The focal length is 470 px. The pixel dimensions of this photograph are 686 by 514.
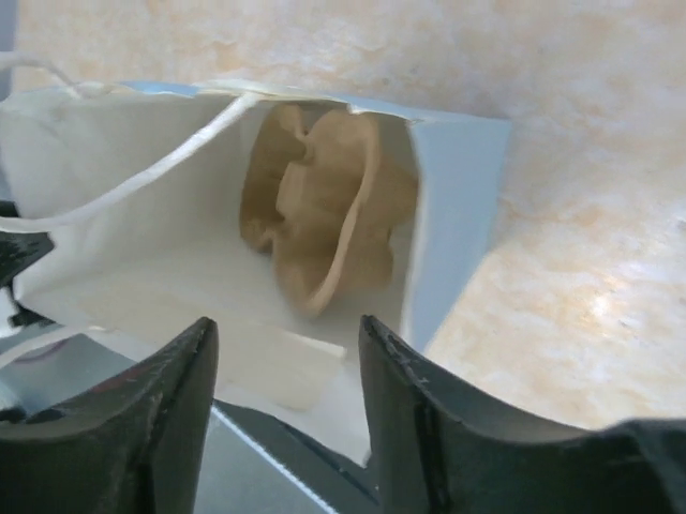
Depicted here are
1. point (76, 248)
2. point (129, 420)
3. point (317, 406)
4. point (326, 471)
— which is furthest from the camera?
point (326, 471)

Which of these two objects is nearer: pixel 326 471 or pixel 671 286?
pixel 671 286

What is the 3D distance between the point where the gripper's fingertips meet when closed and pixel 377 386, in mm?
46

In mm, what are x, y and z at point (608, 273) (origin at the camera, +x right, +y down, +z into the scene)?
(199, 13, 367)

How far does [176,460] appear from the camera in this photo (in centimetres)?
8.9

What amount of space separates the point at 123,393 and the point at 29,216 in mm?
198

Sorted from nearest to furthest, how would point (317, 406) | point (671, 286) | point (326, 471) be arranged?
point (317, 406) < point (671, 286) < point (326, 471)

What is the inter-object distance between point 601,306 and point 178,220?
327mm

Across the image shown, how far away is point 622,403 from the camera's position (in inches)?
15.31

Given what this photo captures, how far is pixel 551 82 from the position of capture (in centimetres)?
34.6

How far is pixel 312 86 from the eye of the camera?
421 mm

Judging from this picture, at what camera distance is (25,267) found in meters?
0.22

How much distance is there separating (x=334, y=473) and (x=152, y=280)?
0.36 meters

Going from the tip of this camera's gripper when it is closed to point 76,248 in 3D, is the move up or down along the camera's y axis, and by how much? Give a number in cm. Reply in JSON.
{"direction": "up", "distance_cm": 2.6}

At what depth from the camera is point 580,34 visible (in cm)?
33.2

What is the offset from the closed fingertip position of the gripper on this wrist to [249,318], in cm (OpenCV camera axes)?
(-3.4, 1.2, 10.4)

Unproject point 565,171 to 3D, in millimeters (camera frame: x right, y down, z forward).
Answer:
(164, -63, 359)

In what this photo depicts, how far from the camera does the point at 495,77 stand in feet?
1.18

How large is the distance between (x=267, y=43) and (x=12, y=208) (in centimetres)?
28.4

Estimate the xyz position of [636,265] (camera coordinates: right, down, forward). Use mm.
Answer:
(214, 6, 358)

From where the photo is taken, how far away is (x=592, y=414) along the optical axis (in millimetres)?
401

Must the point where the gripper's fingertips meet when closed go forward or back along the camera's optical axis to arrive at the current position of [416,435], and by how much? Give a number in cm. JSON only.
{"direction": "back", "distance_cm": 6.9}

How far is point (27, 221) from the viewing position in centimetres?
22.0

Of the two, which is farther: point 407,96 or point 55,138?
point 407,96

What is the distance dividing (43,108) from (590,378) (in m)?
0.43

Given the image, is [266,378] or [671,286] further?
[671,286]

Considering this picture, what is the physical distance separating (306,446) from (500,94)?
1.382 feet
